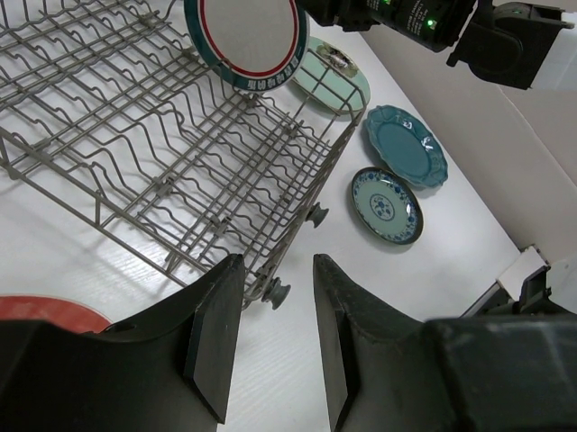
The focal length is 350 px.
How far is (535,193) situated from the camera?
0.741 metres

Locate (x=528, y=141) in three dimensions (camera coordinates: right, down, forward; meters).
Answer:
(0.493, -0.164, 0.723)

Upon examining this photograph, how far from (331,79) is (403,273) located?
1.346 feet

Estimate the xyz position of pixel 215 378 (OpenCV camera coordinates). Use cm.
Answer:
(-2.1, 4.3, 9.5)

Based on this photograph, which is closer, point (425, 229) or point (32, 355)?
point (32, 355)

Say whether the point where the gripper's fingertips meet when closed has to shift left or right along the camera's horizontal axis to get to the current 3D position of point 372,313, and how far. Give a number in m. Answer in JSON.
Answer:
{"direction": "right", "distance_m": 0.025}

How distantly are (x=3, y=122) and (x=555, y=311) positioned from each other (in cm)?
71.7

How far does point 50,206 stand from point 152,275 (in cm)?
12.7

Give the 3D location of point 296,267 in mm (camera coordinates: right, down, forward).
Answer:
(7, 62, 471)

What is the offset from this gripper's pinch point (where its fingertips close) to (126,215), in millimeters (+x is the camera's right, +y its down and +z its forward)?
(-160, -22, 205)

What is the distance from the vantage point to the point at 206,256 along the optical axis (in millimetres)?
414

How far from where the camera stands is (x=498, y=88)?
0.737 meters

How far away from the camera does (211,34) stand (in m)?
0.536

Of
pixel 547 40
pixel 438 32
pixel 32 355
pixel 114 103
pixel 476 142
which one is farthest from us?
pixel 476 142

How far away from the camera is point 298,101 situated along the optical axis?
638 mm

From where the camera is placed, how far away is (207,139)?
503mm

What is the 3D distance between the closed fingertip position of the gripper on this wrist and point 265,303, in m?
0.293

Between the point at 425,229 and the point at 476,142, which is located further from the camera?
the point at 476,142

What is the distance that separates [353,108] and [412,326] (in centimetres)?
67.2

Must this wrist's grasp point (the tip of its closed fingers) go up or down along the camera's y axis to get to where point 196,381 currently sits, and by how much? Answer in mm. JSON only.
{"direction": "down", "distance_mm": 19}

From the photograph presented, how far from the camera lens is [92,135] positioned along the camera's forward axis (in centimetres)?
42.3

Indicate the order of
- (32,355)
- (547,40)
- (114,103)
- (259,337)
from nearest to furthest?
(32,355)
(547,40)
(259,337)
(114,103)

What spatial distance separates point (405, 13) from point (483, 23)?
0.249ft

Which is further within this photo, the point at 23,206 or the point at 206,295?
the point at 23,206

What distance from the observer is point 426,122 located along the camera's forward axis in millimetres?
867

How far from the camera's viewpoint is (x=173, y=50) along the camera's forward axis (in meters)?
0.552

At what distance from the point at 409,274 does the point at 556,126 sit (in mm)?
441
